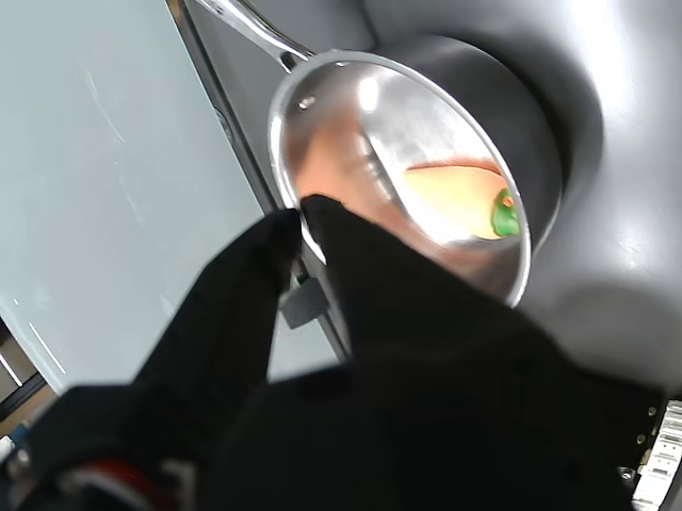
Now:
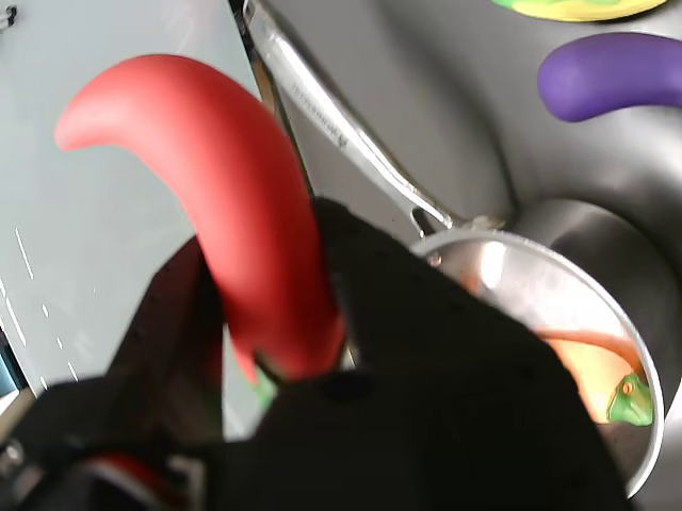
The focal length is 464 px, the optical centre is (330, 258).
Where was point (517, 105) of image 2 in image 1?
out of view
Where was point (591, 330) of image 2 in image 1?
[468, 154]
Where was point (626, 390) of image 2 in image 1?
[506, 203]
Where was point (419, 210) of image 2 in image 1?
[286, 53]
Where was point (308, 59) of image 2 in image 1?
out of view
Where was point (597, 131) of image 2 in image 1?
out of view
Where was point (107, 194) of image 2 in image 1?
[40, 106]
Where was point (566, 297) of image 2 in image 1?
[440, 126]
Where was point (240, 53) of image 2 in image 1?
out of view
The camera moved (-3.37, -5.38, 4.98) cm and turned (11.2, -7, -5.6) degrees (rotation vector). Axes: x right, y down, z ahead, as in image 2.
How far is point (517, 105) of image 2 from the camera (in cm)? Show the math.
Match in image 1: out of view, so can't triangulate
Estimated depth ≈ 26.6 cm
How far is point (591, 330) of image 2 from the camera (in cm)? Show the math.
Match in image 1: (468, 154)
Lens distortion: too large to triangulate
Estimated depth ≈ 28.0 cm
